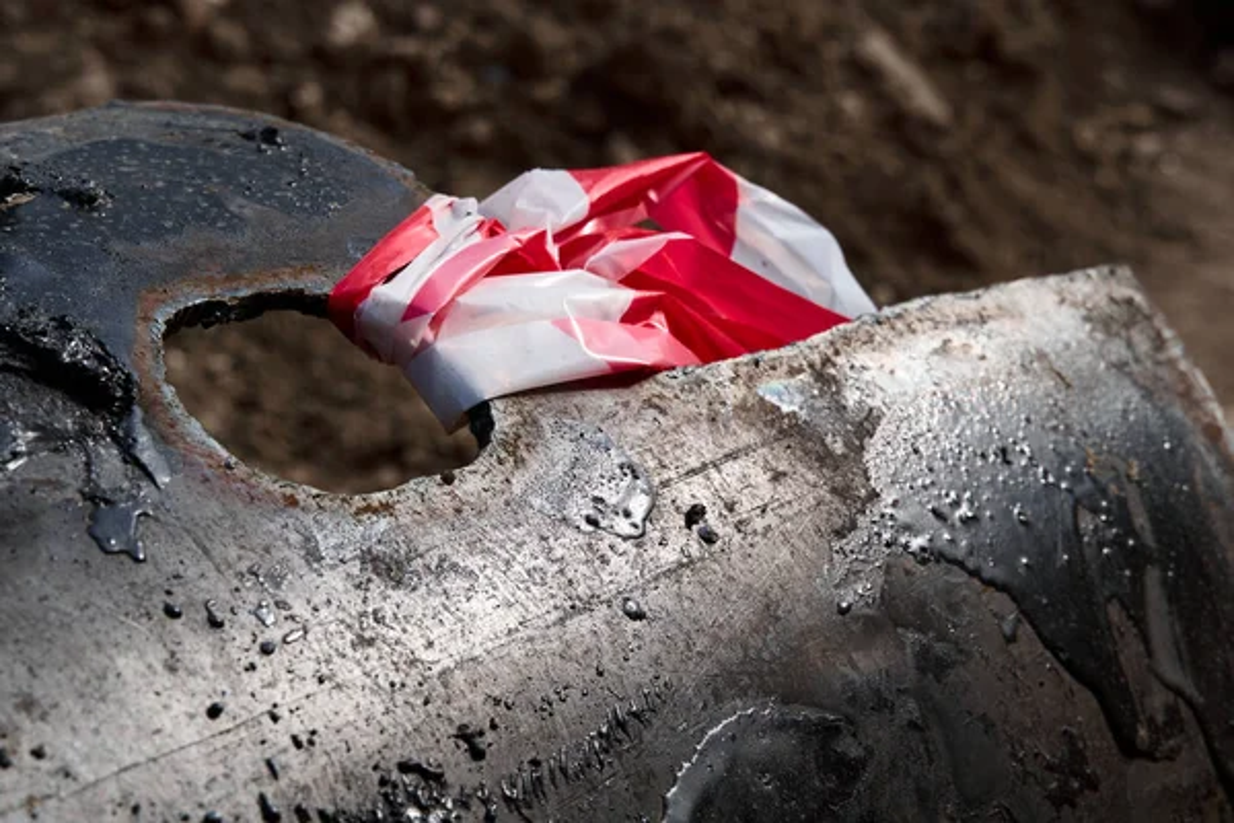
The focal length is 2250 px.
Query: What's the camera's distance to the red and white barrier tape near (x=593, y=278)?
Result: 819 mm from the camera.
